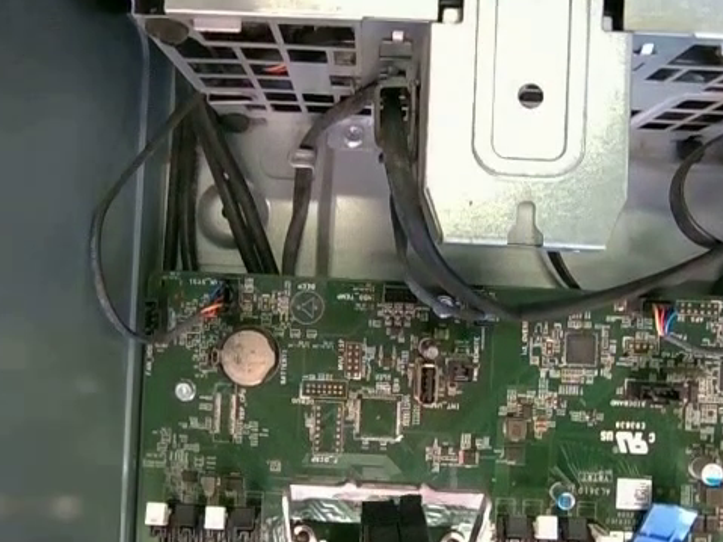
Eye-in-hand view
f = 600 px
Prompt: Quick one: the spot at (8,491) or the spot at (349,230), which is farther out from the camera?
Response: spot at (349,230)

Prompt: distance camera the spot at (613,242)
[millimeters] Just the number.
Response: 236

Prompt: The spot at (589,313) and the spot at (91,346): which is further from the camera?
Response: spot at (589,313)

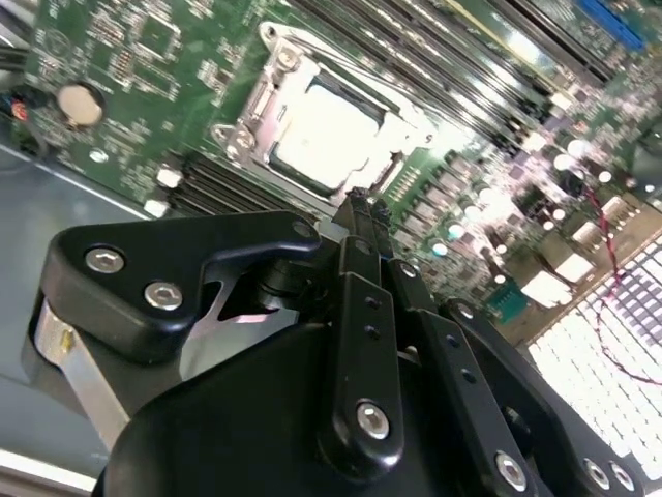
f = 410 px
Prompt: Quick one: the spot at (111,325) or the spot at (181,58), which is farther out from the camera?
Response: spot at (181,58)

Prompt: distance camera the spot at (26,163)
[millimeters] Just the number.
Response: 214

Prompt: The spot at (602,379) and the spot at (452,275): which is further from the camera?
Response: spot at (452,275)

